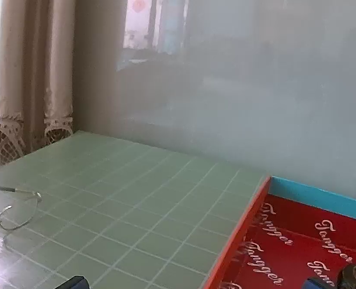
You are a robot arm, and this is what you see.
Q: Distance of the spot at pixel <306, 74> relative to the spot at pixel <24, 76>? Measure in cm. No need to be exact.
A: ~52cm
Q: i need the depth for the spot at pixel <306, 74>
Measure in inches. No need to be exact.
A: ~19in
